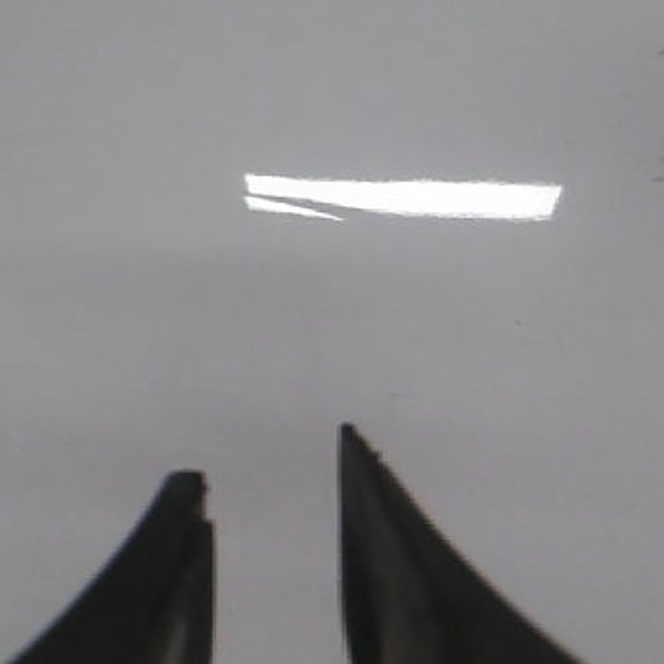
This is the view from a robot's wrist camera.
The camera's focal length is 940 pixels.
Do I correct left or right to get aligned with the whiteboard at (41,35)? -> Left
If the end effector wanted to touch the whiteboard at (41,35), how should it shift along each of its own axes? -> Left: 0.092 m, up: 0.031 m, forward: 0.283 m
